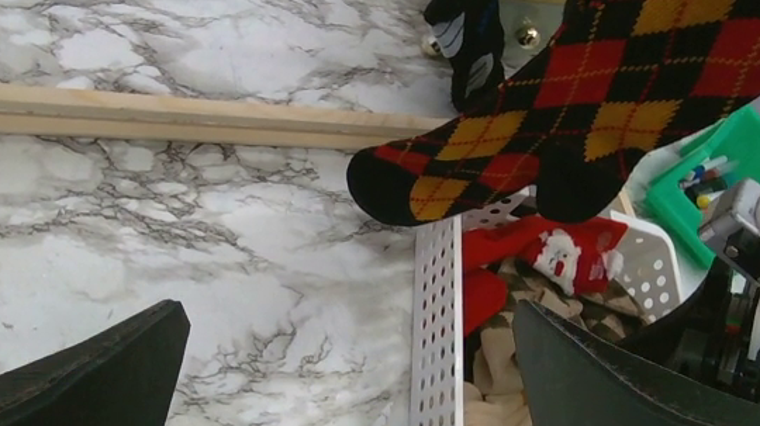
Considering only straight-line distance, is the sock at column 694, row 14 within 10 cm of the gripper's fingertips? no
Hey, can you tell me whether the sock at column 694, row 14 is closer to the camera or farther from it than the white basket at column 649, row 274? closer
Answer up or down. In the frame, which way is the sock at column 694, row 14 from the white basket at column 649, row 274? up
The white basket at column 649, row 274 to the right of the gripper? yes
